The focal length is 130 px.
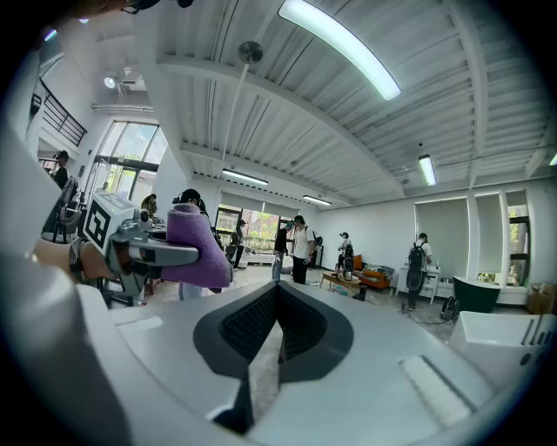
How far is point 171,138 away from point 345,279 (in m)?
4.481

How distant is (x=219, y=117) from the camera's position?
1693 millimetres

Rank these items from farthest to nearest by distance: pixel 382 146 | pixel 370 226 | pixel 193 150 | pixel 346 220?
pixel 346 220
pixel 370 226
pixel 193 150
pixel 382 146

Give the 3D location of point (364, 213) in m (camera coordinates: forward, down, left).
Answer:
(4.150, -0.162, -3.011)

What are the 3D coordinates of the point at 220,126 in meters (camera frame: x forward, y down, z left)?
(1.906, -1.586, 0.997)

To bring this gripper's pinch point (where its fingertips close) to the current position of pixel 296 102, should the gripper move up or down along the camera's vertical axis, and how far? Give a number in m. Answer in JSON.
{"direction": "up", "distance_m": 1.380}

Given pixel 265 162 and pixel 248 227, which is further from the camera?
pixel 248 227

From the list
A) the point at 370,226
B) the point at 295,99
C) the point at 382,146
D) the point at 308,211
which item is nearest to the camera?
the point at 295,99

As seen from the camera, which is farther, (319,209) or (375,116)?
(319,209)

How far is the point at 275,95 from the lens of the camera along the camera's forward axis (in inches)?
43.93

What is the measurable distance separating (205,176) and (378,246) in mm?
6171

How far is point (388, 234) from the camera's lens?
3.311 meters

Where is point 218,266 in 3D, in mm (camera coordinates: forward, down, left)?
(202, 80, 101)

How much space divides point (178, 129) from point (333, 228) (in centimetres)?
575.3

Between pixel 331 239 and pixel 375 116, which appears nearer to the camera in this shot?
pixel 375 116

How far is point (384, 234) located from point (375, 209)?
2.909 feet

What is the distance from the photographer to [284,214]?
563.5 cm

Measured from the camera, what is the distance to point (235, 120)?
69.44 inches

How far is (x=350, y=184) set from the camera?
3358 millimetres

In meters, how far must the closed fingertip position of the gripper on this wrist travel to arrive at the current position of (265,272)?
4.361

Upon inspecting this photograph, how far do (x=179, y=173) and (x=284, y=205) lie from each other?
4129mm

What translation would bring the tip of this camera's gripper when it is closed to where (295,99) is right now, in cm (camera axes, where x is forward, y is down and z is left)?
(110.7, -142.4, -20.5)

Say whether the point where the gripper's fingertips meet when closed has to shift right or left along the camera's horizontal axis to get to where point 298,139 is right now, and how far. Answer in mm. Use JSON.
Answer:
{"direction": "right", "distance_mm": 363}

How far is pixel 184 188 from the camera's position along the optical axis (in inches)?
148.79

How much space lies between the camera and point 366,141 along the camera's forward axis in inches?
68.23

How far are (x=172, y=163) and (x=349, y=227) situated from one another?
21.934 ft

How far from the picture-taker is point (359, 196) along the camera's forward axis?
158.93 inches
